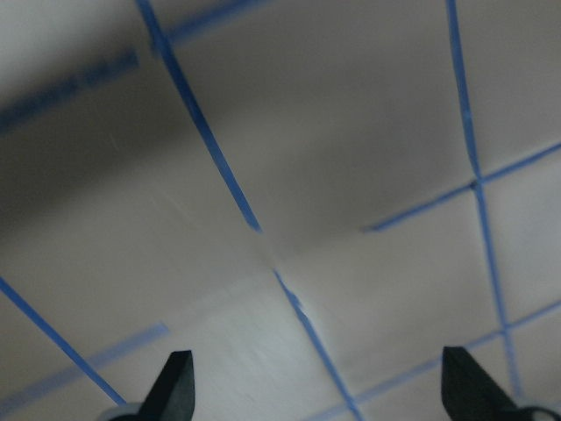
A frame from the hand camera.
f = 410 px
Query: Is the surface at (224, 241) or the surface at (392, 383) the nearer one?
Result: the surface at (224, 241)
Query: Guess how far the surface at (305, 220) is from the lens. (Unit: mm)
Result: 398 mm
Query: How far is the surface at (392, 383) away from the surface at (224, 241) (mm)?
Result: 284 mm
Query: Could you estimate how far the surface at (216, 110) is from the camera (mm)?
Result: 347 mm
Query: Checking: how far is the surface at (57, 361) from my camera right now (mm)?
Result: 409 mm
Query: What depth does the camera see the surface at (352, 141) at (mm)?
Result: 377 mm
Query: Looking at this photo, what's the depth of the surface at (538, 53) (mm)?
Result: 375 mm
